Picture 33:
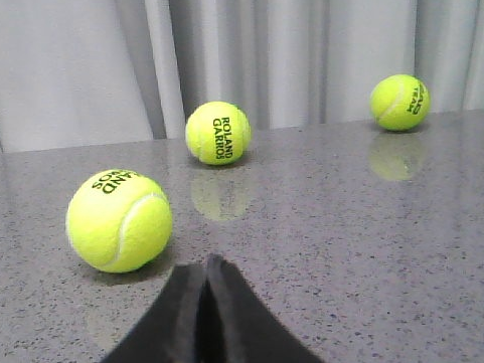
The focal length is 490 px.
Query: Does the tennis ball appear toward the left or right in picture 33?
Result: left
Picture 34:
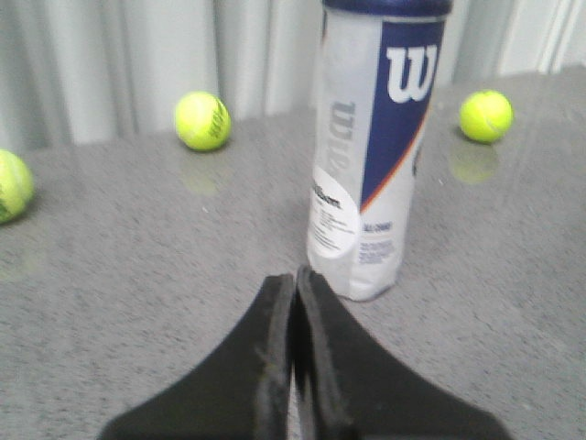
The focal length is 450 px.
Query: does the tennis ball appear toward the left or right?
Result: left
